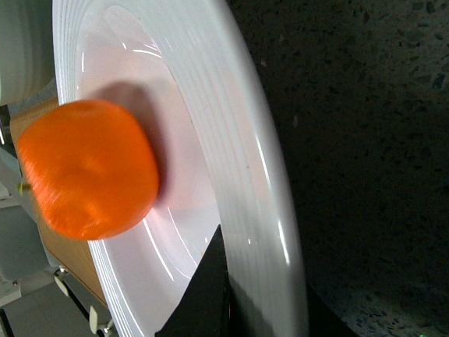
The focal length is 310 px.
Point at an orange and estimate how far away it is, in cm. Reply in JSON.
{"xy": [87, 168], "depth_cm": 13.0}
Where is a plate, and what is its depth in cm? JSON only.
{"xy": [221, 121], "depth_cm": 6.3}
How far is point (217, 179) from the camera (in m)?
0.07
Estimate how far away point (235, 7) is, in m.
0.12
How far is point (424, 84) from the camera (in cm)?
7.7
